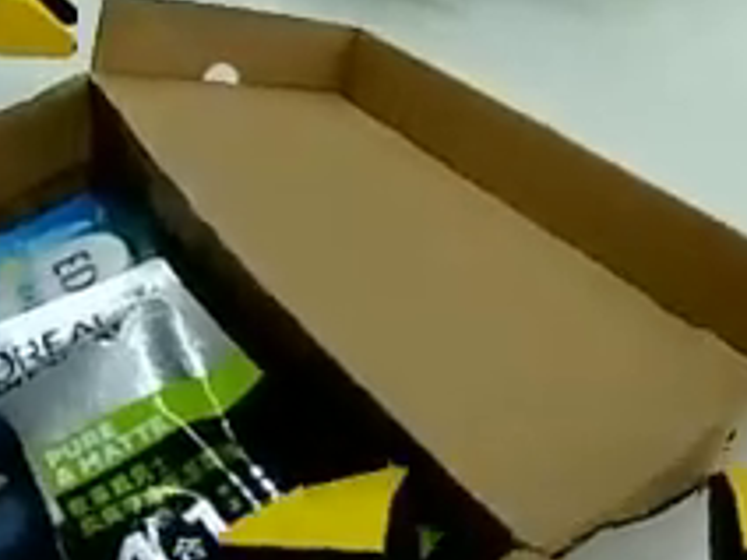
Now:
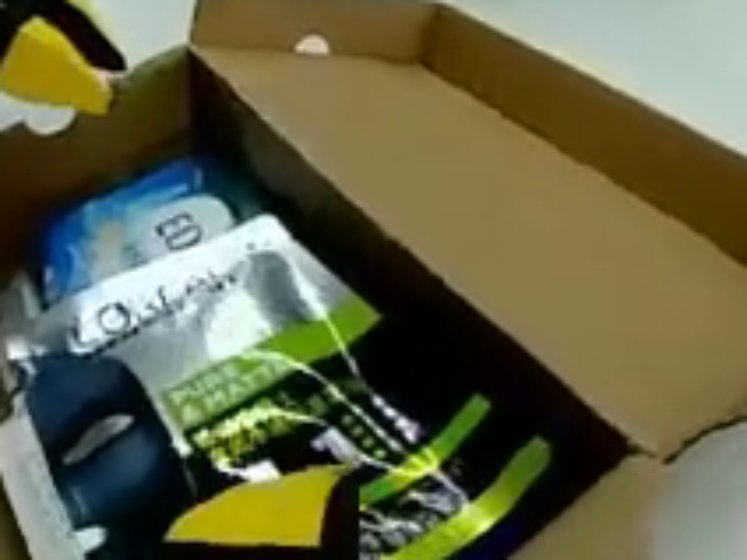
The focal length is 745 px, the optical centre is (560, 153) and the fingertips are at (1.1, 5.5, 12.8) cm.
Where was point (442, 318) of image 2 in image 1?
[320, 383]
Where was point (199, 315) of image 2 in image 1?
[82, 366]
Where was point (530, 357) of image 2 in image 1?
[406, 434]
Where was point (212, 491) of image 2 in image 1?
out of view
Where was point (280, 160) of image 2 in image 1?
[172, 200]
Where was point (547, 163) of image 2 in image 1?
[466, 201]
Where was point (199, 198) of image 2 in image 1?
[98, 236]
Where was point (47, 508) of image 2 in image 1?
out of view
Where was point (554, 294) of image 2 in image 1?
[447, 356]
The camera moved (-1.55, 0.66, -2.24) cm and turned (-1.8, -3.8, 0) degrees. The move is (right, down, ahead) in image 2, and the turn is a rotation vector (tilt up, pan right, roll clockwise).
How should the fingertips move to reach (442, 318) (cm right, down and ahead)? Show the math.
Same point in image 1: (320, 383)
Lens distortion: too large to triangulate
Estimated depth ≈ 20.7 cm
Right of the camera ≈ -3.4 cm
Down from the camera ≈ 4.7 cm
From the fingertips = (right, down, depth) − fingertips = (-3.4, 4.7, 20.7) − (1.1, 5.5, 12.8) = (-4.5, -0.8, 7.9) cm
Is that point where the fingertips would close? no
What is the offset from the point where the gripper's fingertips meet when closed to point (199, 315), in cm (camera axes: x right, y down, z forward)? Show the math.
Same point in image 1: (82, 366)
Lens distortion: too large to triangulate
Estimated depth ≈ 22.5 cm
Right of the camera ≈ -12.1 cm
Down from the camera ≈ 5.4 cm
From the fingertips = (right, down, depth) − fingertips = (-12.1, 5.4, 22.5) − (1.1, 5.5, 12.8) = (-13.2, -0.1, 9.7) cm
Is that point where the fingertips would close? no
